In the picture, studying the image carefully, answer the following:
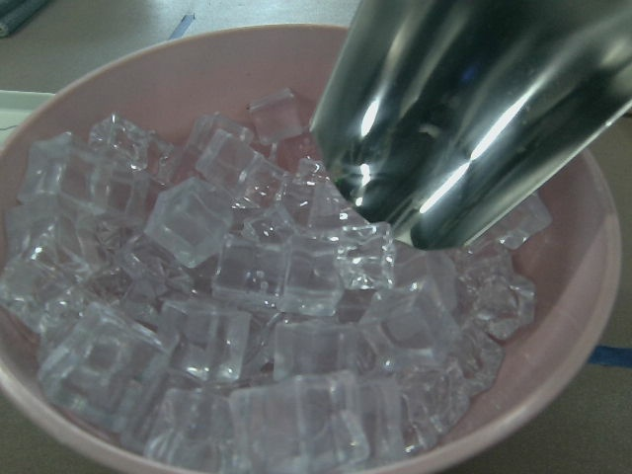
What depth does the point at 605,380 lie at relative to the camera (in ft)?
0.674

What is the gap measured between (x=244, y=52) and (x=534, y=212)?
0.487ft

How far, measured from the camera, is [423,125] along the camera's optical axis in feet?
0.532

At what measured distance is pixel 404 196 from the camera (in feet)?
0.566

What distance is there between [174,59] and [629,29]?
6.97 inches

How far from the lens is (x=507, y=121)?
14.4cm

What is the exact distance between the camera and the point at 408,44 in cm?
15.7

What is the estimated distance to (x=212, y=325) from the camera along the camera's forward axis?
0.552 feet

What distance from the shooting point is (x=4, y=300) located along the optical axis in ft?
0.451

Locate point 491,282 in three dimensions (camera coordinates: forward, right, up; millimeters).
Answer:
(174, 66, -16)

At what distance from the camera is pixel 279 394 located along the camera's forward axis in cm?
12.3

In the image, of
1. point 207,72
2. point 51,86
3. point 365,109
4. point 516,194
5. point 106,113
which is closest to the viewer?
point 516,194

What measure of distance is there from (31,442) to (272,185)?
5.80 inches

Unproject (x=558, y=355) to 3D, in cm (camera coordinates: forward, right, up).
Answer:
(12.2, 6.4, -3.1)

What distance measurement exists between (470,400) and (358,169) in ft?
0.306

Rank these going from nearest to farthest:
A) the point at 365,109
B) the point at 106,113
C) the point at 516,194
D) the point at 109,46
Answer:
1. the point at 516,194
2. the point at 365,109
3. the point at 106,113
4. the point at 109,46

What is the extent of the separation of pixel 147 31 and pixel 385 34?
34.6 centimetres

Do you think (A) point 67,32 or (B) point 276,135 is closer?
(B) point 276,135

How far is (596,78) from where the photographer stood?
0.421ft

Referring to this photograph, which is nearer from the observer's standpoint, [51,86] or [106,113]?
[106,113]

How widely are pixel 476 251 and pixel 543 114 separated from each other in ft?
0.202

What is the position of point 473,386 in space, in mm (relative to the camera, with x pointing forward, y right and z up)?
(153, 52, -49)

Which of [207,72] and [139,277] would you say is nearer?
[139,277]
